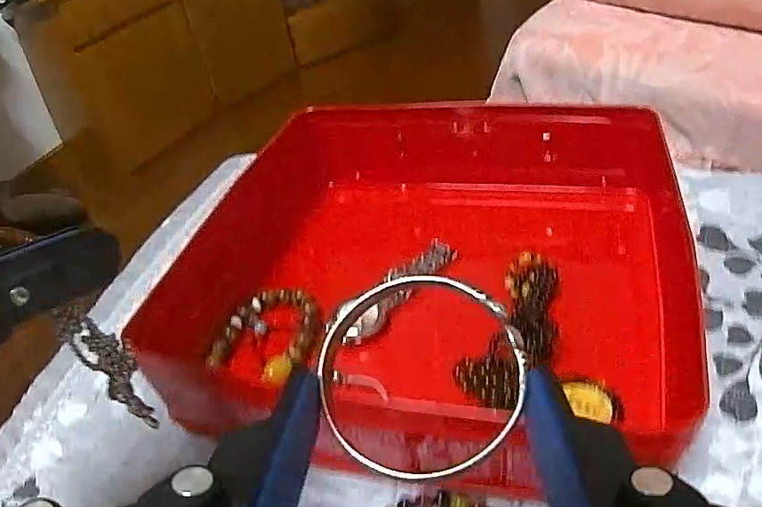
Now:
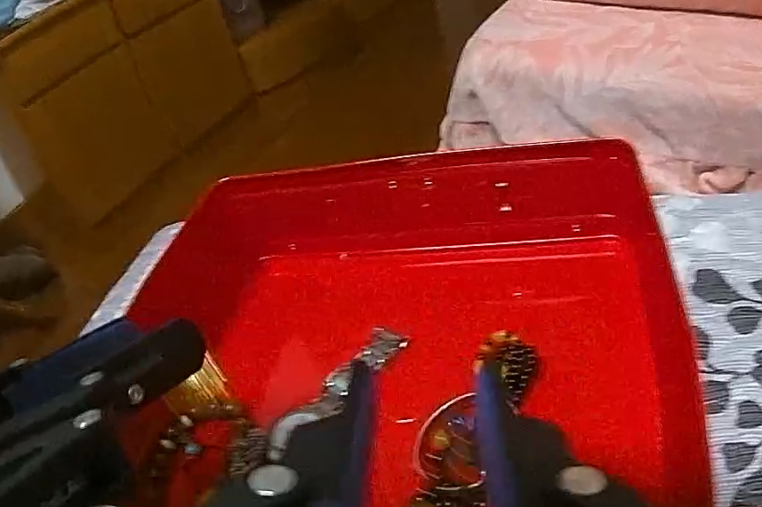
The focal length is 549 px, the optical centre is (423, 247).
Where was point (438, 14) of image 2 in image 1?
[482, 8]
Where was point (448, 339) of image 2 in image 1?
[488, 261]
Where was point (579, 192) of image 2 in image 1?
[609, 150]
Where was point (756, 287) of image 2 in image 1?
[751, 243]
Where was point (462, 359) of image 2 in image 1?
[498, 276]
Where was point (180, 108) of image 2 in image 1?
[226, 71]
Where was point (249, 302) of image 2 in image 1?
[315, 219]
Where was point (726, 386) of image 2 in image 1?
[720, 314]
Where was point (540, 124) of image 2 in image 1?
hidden
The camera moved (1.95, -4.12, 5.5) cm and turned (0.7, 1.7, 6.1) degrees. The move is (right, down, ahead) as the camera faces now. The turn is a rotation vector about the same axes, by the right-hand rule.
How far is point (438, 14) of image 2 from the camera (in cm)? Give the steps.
Same point in image 1: (482, 8)
Lens distortion: too large to triangulate
Estimated depth ≈ 224.8 cm
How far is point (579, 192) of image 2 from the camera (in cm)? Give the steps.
Same point in image 1: (609, 150)
Lens distortion: too large to triangulate
Estimated depth ≈ 28.9 cm
